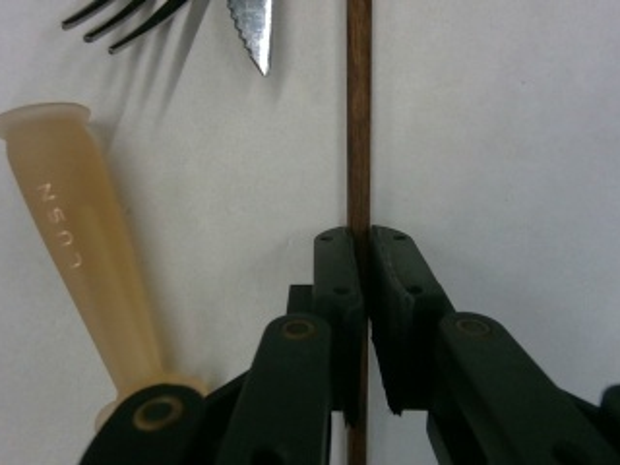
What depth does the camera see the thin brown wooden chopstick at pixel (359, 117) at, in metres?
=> Around 0.107 metres.
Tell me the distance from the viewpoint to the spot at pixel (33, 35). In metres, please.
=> The spot at pixel (33, 35) sits about 0.109 metres away.
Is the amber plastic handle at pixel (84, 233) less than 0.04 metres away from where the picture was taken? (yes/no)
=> no
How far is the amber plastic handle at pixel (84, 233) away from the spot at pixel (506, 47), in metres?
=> Around 0.114 metres.
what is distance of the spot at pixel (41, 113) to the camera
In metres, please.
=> 0.096 metres or so.
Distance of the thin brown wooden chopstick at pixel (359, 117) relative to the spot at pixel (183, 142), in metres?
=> ~0.046 metres
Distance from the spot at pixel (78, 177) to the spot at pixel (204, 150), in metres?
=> I get 0.030 metres.
